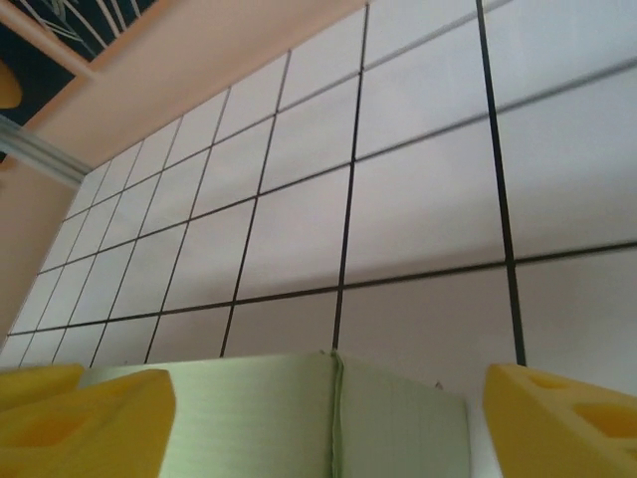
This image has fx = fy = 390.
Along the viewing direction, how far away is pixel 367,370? Maybe 11.6 cm.
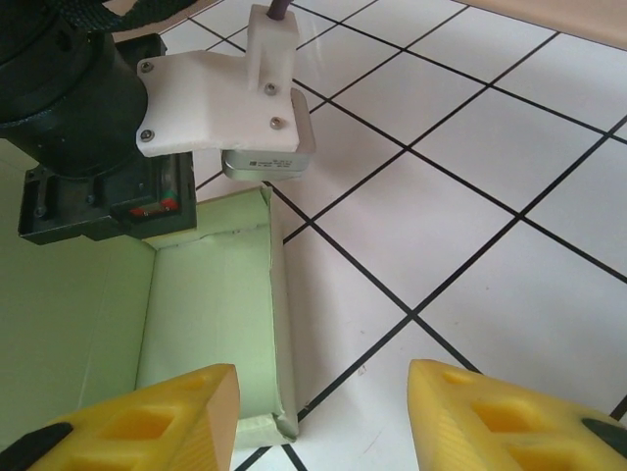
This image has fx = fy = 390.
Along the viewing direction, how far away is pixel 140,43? Maybe 19.4 cm.
